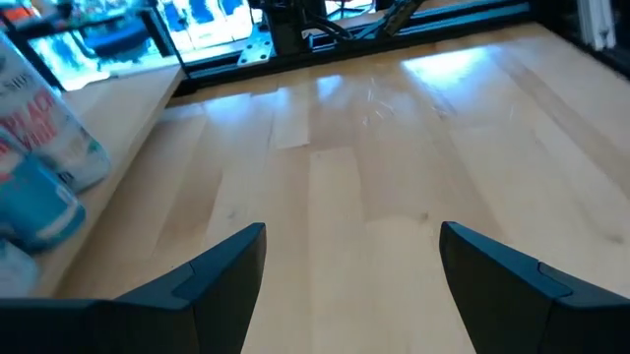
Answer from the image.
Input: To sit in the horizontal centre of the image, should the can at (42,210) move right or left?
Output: right
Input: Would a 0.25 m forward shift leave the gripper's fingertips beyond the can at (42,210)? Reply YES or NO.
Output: YES
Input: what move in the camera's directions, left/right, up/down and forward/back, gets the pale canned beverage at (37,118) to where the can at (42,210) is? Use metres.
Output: 0.006 m right / 0.066 m down / 0.003 m back
